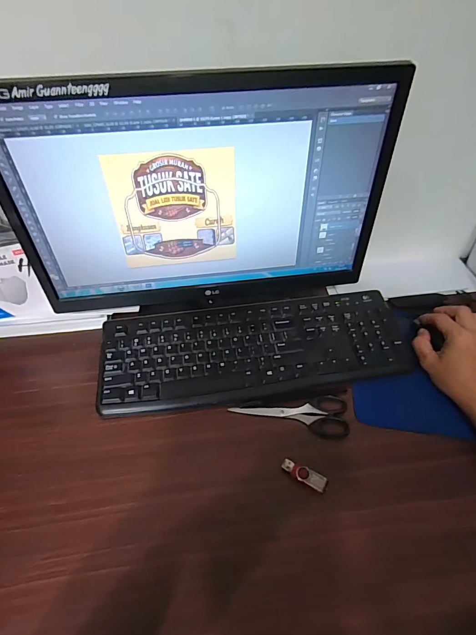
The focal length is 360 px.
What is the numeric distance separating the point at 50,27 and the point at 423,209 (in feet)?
1.917

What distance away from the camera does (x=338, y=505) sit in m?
0.401

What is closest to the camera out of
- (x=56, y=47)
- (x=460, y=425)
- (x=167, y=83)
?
(x=167, y=83)

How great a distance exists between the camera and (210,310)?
564 mm

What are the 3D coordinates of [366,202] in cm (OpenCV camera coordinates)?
(16.1, -14.5, 45.1)

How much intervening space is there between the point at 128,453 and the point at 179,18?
511mm

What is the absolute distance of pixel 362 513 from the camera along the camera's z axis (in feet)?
1.311

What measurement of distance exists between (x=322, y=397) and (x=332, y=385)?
25 millimetres

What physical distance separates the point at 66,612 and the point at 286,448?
0.886 feet

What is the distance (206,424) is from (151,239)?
24.5cm

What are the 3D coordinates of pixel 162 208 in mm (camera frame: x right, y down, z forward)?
(-89, -128, 420)

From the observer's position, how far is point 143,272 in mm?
486

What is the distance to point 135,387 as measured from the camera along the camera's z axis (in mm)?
481

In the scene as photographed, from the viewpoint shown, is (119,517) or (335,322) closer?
(119,517)

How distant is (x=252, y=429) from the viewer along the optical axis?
0.457m

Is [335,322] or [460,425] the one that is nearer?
[460,425]

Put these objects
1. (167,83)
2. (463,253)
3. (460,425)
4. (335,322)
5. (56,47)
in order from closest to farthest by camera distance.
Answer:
(167,83) → (56,47) → (460,425) → (335,322) → (463,253)

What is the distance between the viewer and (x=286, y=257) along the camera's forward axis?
1.623 ft

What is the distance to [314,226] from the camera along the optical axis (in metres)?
0.464

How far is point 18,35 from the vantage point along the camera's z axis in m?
0.387

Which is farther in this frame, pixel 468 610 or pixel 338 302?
pixel 338 302

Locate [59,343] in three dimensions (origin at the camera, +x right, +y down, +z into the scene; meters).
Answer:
(-0.330, 0.048, 0.663)

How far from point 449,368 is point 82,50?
589 mm
